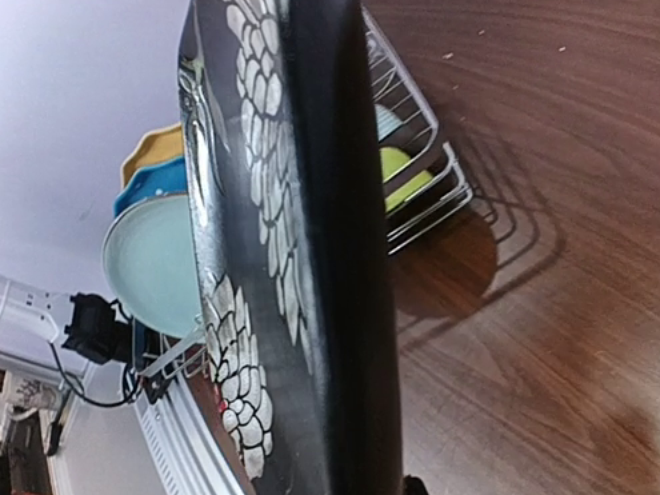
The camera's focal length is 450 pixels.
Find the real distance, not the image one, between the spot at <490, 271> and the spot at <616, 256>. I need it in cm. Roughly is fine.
10

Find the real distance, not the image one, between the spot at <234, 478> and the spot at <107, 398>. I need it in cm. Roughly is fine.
41

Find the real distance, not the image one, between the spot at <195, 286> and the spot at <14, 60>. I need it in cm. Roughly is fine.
51

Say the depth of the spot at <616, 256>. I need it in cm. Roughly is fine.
28

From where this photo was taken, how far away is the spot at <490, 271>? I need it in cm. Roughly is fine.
35

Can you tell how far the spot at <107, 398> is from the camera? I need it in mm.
730

